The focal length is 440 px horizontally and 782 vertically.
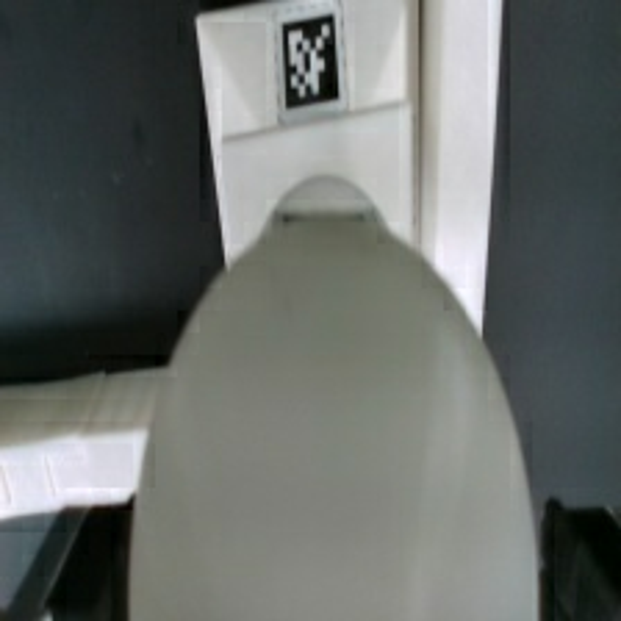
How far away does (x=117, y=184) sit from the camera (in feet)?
0.63

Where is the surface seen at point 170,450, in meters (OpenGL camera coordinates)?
(-0.022, -0.012, -0.065)

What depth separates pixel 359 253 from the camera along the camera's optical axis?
0.07 metres

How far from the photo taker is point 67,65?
0.589ft

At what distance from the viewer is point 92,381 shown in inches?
8.29

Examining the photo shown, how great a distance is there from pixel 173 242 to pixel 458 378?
160 millimetres

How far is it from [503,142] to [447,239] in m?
0.05

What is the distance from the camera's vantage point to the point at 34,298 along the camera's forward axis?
0.20 meters

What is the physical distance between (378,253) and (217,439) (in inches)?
1.16

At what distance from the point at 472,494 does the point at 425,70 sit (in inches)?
4.98

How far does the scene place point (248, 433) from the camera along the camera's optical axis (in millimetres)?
65

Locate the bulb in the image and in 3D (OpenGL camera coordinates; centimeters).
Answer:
(345, 417), at (0.4, -0.9, -6.5)

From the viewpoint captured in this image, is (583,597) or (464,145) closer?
(583,597)

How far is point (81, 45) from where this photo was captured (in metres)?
0.18

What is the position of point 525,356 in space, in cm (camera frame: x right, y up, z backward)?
(10.6, -1.4, -22.1)

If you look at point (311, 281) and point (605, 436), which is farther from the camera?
point (605, 436)

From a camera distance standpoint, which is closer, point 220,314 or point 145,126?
point 220,314

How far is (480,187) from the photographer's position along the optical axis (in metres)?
0.17
